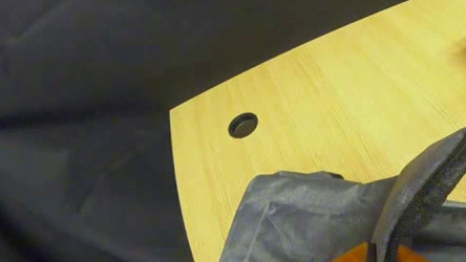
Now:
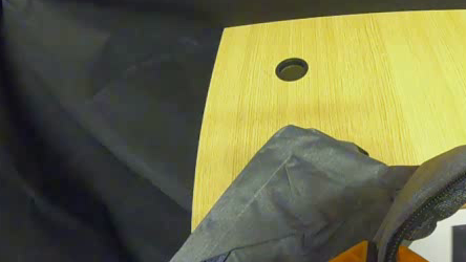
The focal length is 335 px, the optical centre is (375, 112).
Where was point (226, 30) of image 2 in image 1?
[172, 111]
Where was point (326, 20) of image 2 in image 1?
[260, 68]
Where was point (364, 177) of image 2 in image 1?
[345, 201]
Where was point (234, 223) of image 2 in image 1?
out of view
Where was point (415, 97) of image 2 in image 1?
[368, 108]
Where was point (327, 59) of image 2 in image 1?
[273, 103]
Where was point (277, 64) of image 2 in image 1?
[228, 125]
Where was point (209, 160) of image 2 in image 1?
[199, 234]
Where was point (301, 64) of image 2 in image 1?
[250, 117]
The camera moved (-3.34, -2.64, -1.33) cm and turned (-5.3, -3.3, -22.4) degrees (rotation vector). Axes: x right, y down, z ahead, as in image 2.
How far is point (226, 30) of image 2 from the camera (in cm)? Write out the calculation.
Same point in image 1: (172, 111)
Lens distortion: too large to triangulate
Estimated depth ~ 63.5 cm
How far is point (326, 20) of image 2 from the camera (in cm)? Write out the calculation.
Same point in image 1: (260, 68)
Lens distortion: too large to triangulate
Estimated depth ~ 65.7 cm
